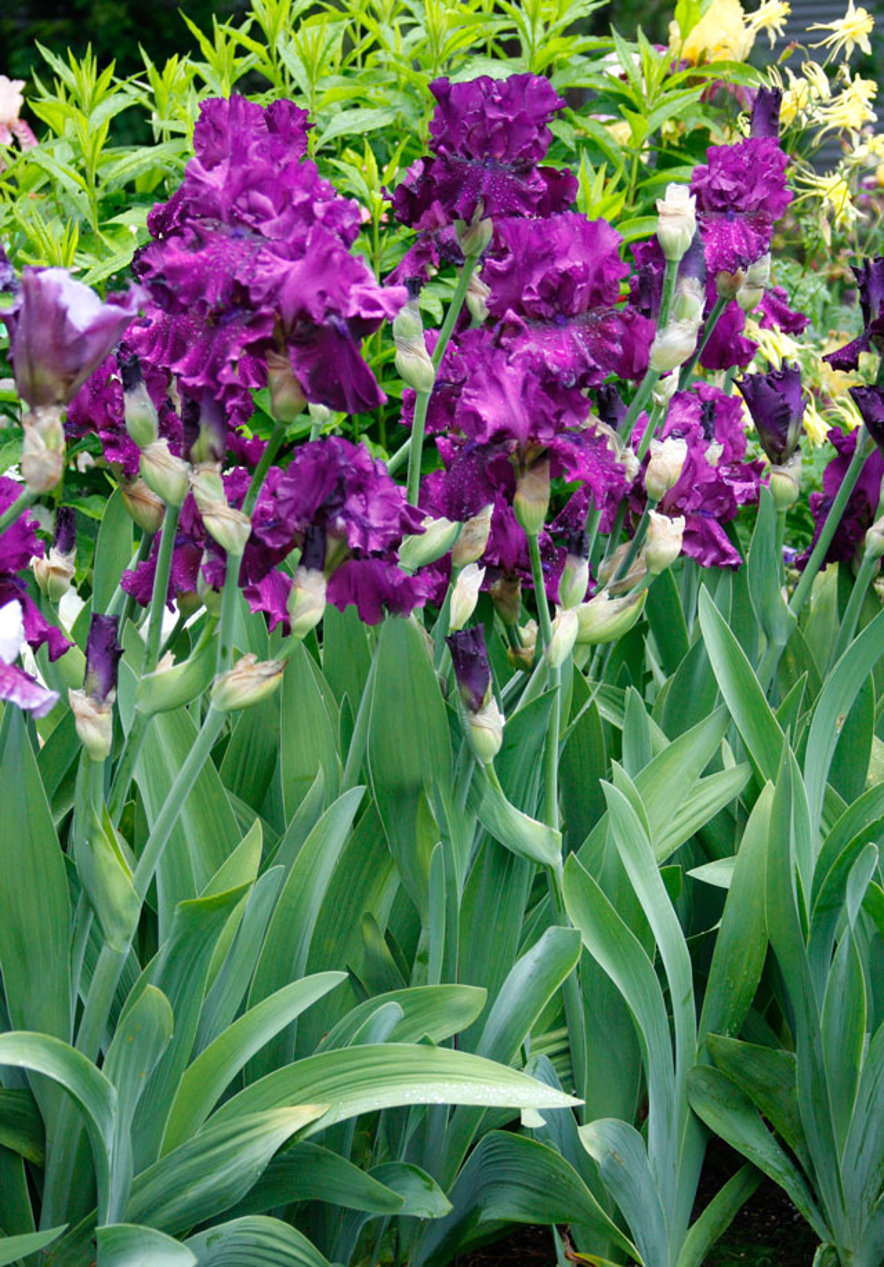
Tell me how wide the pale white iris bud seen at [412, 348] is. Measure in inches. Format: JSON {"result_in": 0.7}
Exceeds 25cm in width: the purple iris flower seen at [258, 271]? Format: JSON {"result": false}
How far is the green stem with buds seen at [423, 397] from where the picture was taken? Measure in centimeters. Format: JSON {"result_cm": 117.3}
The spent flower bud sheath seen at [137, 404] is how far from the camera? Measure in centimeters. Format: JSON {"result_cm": 102.3}
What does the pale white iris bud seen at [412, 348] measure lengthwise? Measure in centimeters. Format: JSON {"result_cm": 5.0}
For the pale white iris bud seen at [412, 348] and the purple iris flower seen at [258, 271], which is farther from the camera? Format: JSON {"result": "pale white iris bud"}
